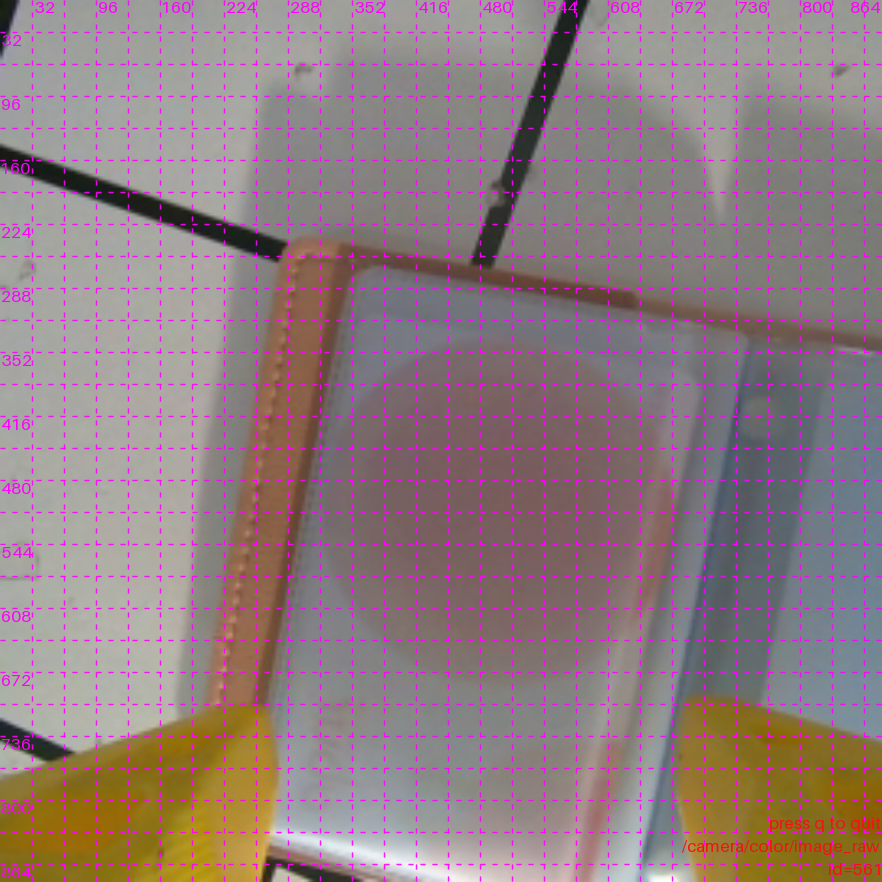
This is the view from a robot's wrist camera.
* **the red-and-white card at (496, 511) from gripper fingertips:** 4 cm
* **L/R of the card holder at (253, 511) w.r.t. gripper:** left
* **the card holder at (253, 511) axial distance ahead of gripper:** 4 cm
